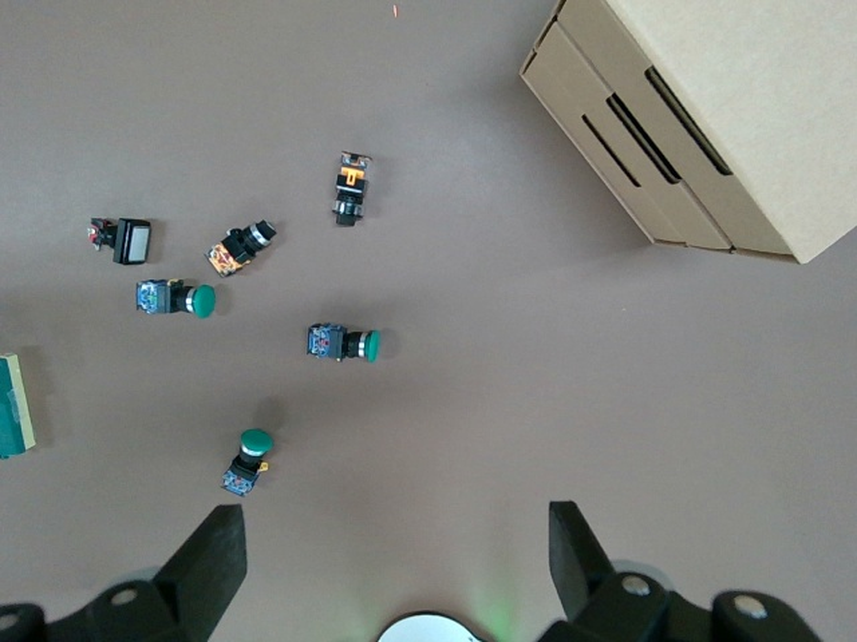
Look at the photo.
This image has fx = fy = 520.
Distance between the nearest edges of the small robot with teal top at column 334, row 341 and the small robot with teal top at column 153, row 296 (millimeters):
112 mm
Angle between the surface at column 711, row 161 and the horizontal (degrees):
89°
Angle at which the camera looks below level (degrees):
78°
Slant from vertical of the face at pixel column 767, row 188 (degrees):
87°
